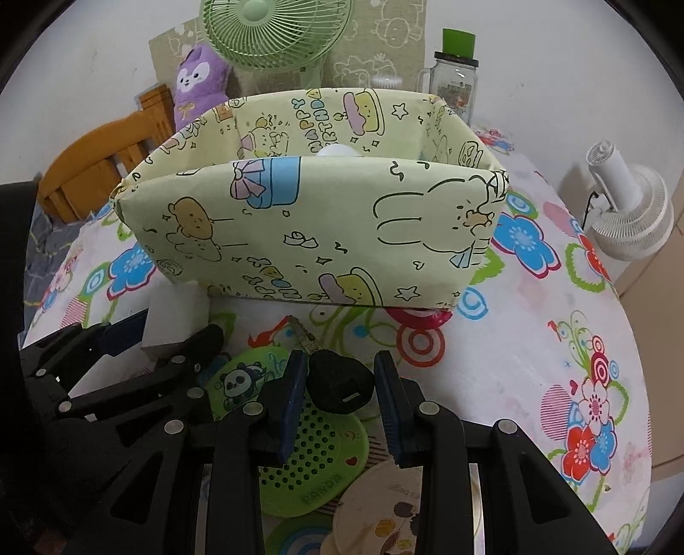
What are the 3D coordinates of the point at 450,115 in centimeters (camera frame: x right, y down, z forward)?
(7.2, -11.5, 13.1)

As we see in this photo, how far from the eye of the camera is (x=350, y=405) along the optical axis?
110 millimetres

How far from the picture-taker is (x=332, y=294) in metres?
0.148

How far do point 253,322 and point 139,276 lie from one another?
0.139 metres

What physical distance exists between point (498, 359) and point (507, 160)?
32.4 cm

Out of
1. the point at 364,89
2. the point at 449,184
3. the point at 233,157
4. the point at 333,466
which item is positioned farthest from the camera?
the point at 233,157

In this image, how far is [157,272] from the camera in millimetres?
193

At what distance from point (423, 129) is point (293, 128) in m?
0.112

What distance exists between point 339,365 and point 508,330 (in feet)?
0.377

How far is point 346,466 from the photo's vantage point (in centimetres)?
10.4

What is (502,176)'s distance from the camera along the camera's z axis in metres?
0.080

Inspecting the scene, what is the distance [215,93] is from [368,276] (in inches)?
19.65

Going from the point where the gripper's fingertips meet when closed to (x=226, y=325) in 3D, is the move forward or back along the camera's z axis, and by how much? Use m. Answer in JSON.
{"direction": "forward", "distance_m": 0.029}

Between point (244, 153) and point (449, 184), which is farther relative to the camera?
point (244, 153)

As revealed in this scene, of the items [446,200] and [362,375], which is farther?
[362,375]

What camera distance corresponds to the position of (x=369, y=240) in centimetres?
10.9

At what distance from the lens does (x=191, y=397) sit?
0.272 ft

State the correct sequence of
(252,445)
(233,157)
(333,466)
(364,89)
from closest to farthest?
1. (252,445)
2. (333,466)
3. (364,89)
4. (233,157)

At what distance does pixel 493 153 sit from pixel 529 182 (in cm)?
8.3

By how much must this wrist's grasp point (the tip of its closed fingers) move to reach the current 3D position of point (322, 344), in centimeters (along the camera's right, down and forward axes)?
(-1.1, -0.6, 2.0)

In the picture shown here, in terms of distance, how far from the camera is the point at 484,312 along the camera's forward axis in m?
0.154

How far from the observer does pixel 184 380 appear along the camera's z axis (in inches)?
3.85

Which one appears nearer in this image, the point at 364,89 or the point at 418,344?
the point at 418,344

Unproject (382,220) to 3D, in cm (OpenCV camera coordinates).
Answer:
(1.7, -2.8, 10.0)

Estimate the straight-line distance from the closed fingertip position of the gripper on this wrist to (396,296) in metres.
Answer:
0.047

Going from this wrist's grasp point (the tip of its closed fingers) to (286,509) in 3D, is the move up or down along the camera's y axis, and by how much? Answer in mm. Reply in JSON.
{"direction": "down", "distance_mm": 66}

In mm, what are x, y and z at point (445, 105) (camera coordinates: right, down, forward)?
(76, -136, 144)
